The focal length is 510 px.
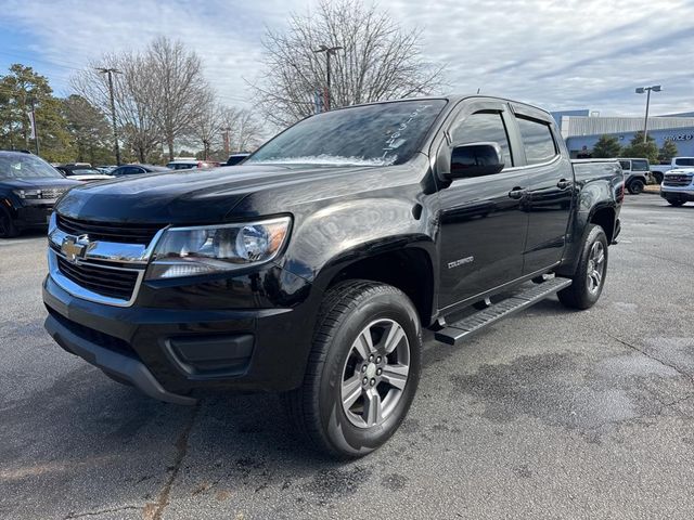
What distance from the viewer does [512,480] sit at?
236cm

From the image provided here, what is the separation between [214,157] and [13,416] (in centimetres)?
5227

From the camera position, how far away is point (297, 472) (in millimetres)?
2434

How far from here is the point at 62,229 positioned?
8.67ft

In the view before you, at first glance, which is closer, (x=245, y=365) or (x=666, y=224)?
(x=245, y=365)

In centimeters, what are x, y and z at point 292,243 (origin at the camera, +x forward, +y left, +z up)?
(212, 23, 7)

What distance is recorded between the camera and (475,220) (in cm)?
316

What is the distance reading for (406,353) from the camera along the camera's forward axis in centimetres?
273

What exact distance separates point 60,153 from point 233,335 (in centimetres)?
5323

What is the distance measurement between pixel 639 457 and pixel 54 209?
3.35 metres

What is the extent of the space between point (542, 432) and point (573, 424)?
0.76ft

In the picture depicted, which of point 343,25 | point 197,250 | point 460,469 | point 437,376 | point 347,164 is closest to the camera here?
point 197,250

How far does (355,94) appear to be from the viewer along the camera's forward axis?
20.8 m

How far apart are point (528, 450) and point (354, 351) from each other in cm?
106

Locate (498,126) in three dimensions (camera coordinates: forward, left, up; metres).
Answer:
(3.71, -1.11, 0.98)

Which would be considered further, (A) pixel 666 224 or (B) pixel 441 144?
(A) pixel 666 224

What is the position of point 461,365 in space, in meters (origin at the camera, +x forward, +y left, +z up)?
(3.73, -0.84, -0.78)

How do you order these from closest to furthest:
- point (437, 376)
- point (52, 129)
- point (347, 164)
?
point (347, 164) → point (437, 376) → point (52, 129)

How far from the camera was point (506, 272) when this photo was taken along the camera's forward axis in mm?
3629

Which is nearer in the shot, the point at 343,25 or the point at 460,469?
the point at 460,469

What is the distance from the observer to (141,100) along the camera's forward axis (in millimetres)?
34125

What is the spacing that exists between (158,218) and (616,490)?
235 cm

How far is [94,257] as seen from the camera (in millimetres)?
2266
